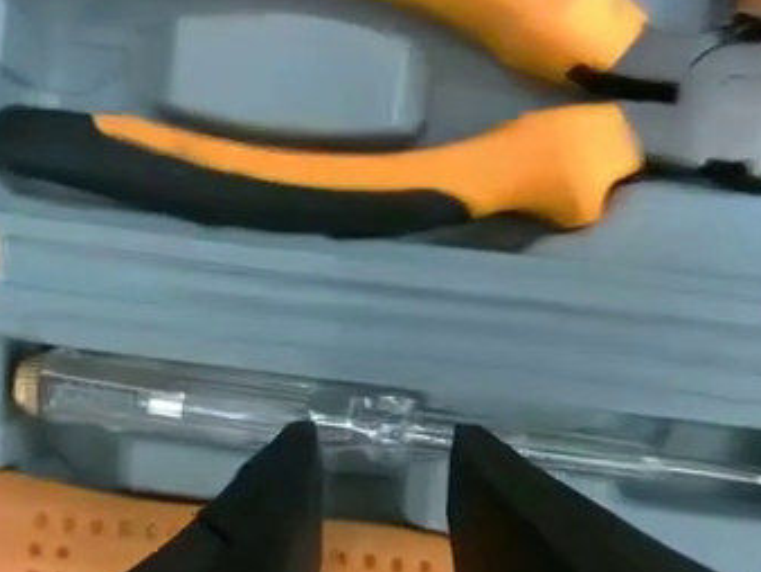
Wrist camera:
**Question:** Would pushing the orange dotted handle at (50, 537) toward the gripper mean moving it rightward in the camera's view?
**Answer:** Yes.

**Question:** Sharing only one half of the picture, right or left, which half would mostly leave out the orange dotted handle at (50, 537)?
**Answer:** Right.

